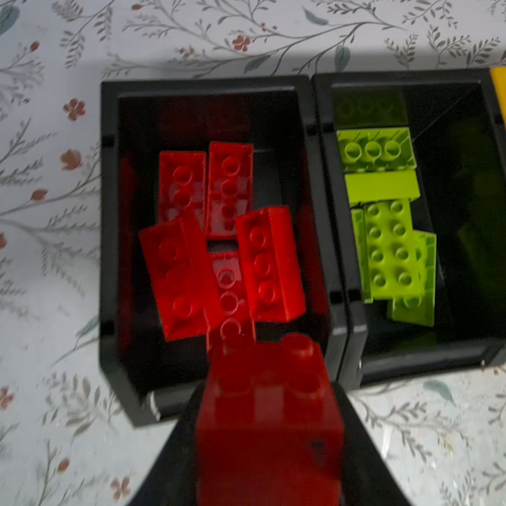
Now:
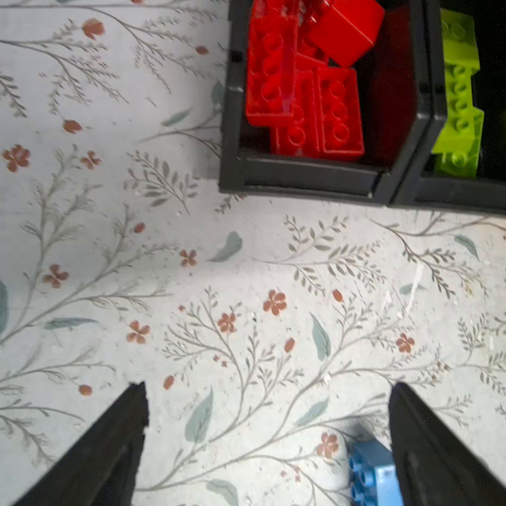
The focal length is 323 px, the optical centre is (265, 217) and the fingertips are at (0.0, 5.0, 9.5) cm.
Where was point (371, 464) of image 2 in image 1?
out of view
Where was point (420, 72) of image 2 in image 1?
[331, 280]
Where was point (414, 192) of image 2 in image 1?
[358, 379]
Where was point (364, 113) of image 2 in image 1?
[302, 263]
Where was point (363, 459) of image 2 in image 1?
out of view
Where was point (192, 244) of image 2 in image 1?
[123, 470]
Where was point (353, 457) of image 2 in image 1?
out of view
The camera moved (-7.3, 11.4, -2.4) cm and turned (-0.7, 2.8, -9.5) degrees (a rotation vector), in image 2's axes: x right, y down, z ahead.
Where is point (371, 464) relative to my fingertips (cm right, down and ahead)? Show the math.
In image 1: out of view, so can't triangulate
Depth ~ 19.6 cm
Right of the camera ~ 6.4 cm
Down from the camera ~ 14.0 cm
From the fingertips = (right, down, depth) - fingertips = (6.4, 14.0, 19.6) - (0.0, 5.0, 9.5) = (6.4, 9.0, 10.1) cm
Is that point where the fingertips would close? no
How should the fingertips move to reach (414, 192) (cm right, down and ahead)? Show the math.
In image 1: (358, 379)
Lens distortion: small
Corrected for the turn = (358, 379) rotated by (0.7, -2.8, 9.5) degrees = (314, 384)
Disparity in y = 384 - 192 = 192 px
Pixels from centre = 384 - 217 = 167 px
Depth = (focal length * move down - pixels from centre * move ahead) / disparity = (323 * 11.4 - 167 * (-2.4)) / 192 = (3682.2 - (-400.8)) / 192 = 4083 / 192 = 21.3 cm
Right of the camera = (x - centre x) * depth / focal length = (414 - 265) * 21.3 / 323 = 9.8 cm
Down from the camera = (y - centre y) * depth / focal length = (192 - 217) * 21.3 / 323 = -1.6 cm
From the fingertips = (right, down, depth) - fingertips = (9.8, -1.6, 21.3) - (0.0, 5.0, 9.5) = (9.8, -6.6, 11.8) cm
Is that point where the fingertips would close? no
